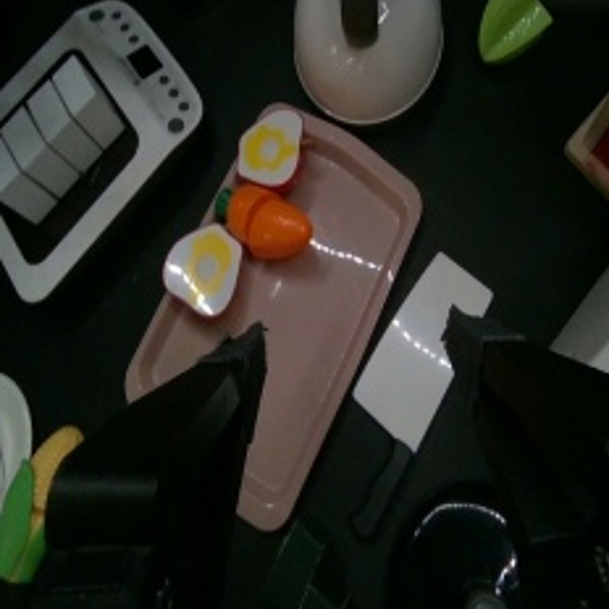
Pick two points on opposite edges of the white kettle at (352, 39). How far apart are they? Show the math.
Actual size ≈ 11.4 cm
Edge pixels: (295, 39), (442, 39)
Size in pixels = 442 − 295 = 147 px
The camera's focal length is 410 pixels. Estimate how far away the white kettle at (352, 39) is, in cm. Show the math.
Distance from the camera = focal length × actual size / size in pixels = 410 × 11.4 / 147 = 31.8 cm
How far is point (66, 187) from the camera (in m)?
0.32
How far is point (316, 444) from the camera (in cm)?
27.9
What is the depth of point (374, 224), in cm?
31.6
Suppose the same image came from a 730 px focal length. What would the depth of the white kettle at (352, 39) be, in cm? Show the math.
Distance from the camera = focal length × actual size / size in pixels = 730 × 11.4 / 147 = 56.6 cm
